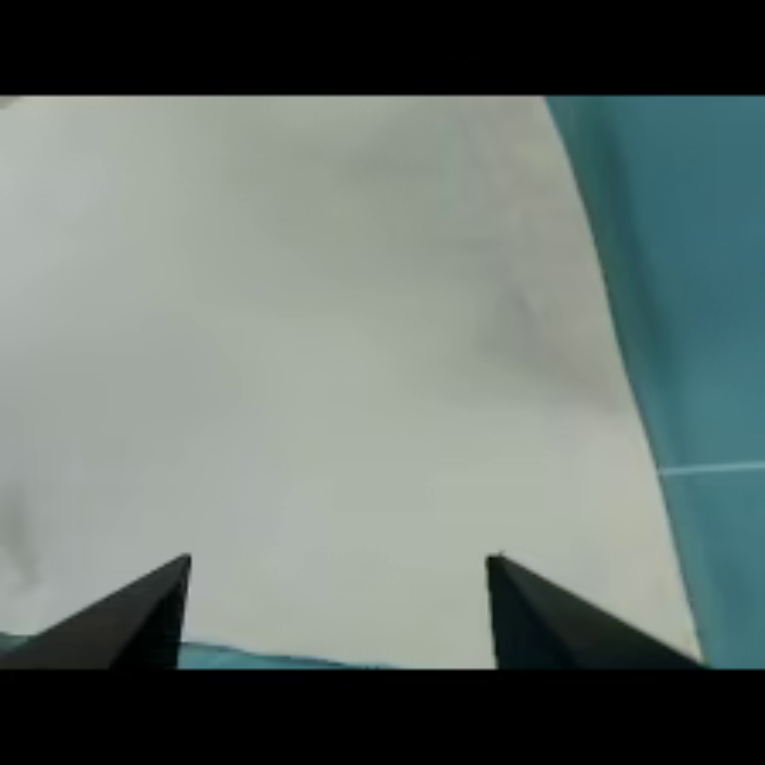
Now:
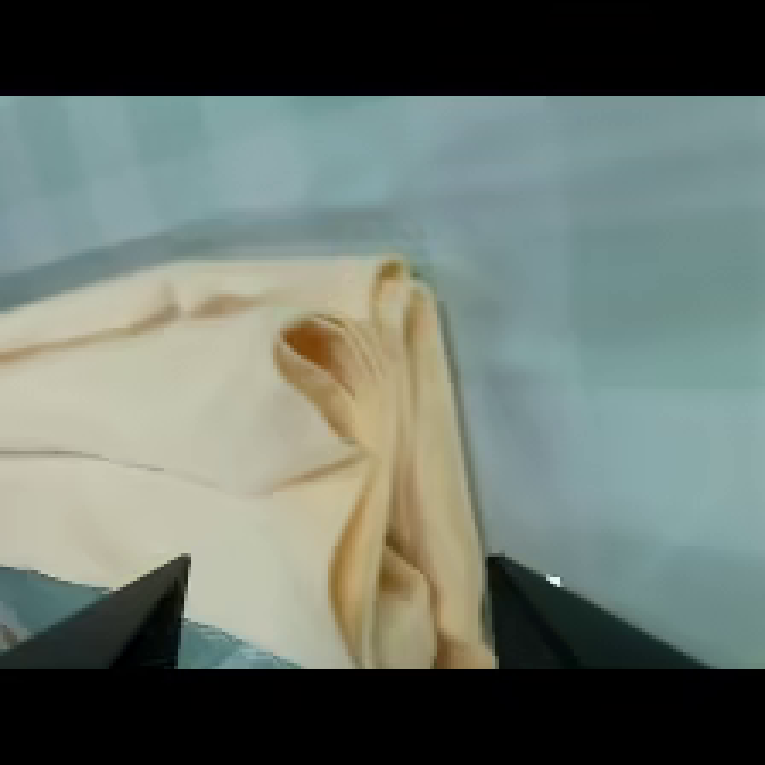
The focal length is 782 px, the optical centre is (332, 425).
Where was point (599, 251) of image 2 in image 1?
out of view
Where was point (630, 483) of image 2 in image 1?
out of view
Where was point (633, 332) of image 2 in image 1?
out of view
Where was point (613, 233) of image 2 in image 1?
out of view
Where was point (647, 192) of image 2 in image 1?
out of view
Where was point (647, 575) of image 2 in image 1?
out of view
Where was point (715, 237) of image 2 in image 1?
out of view
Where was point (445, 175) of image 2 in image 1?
out of view
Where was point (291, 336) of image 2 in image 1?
out of view
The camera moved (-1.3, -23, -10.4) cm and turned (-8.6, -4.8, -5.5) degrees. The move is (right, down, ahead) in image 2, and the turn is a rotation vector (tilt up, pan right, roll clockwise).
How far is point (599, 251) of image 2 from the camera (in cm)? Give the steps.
Same point in image 1: out of view, so can't triangulate
Depth by eye ≈ 18.7 cm
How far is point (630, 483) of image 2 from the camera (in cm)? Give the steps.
Same point in image 1: out of view, so can't triangulate
Depth by eye ≈ 20.8 cm
